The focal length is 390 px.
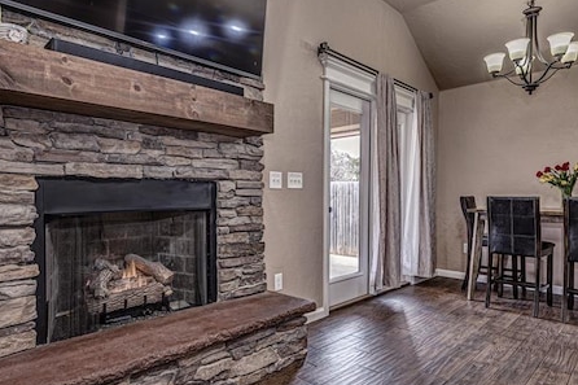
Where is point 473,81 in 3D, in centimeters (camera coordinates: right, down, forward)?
(220, -133, 486)

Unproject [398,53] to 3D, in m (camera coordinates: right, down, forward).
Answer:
(1.18, -1.51, 4.35)

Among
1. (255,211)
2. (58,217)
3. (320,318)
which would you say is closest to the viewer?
(58,217)

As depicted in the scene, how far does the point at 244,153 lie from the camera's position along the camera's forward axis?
8.76 feet

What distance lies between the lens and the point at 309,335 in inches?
115

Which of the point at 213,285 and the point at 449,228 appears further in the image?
the point at 449,228

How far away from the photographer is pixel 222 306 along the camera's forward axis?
2.36 m

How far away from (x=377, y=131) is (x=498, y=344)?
2.04m

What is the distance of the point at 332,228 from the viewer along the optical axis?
370cm

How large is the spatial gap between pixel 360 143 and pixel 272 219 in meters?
1.50

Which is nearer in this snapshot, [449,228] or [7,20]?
[7,20]

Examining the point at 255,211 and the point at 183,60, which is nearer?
the point at 183,60

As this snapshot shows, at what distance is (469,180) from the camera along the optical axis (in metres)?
4.94

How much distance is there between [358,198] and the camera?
393 centimetres

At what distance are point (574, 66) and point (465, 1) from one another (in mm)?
1382

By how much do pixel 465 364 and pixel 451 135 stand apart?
130 inches

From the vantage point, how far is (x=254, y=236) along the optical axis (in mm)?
2730

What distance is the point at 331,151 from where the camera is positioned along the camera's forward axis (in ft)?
11.7

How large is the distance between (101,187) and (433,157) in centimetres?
390

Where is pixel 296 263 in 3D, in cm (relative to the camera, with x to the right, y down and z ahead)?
(5, 57, 308)

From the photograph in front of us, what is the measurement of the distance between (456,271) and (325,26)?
3411 mm

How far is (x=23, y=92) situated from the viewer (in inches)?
57.4

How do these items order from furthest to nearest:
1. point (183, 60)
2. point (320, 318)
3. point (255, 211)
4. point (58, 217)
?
1. point (320, 318)
2. point (255, 211)
3. point (183, 60)
4. point (58, 217)
